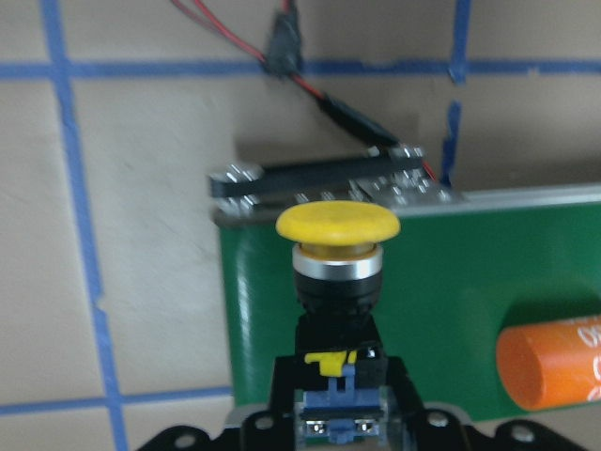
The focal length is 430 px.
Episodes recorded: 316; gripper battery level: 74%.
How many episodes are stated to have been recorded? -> 316 episodes
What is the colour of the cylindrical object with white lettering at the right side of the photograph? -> Orange
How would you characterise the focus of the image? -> The image is somewhat soft, with the left side of the background noticeably blurred.
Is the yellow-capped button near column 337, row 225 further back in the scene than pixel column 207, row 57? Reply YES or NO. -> NO
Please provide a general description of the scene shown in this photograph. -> The photograph looks down on a pale surface marked with a grid of lines, on which a flat panel with a metal edge is lying. A mushroom-shaped push button appears in front of the panel, above dark mechanical parts at the bottom of the view. A cylindrical object with partly visible lettering lies at the right, and thin wires run across the top.
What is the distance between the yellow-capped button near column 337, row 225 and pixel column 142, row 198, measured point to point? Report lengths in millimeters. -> 180 mm
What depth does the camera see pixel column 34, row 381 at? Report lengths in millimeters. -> 314 mm
